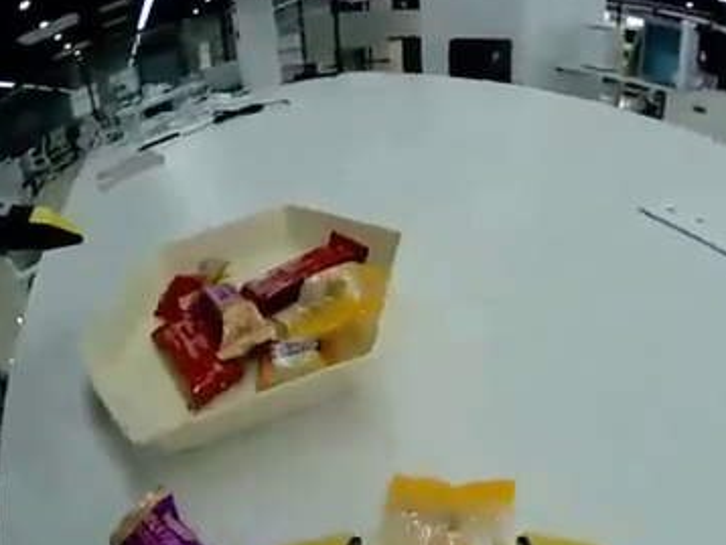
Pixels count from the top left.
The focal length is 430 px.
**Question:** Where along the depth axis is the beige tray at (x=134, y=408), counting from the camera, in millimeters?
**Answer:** 213 mm

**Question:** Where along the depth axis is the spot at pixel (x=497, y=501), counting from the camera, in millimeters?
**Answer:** 134 mm

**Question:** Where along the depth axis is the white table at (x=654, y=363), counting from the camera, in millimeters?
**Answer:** 193 mm

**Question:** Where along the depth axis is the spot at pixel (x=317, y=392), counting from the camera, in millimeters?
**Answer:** 188 mm

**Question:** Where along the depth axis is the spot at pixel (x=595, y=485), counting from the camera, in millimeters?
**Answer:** 141 mm

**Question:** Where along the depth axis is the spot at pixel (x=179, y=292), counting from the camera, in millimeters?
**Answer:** 278 mm

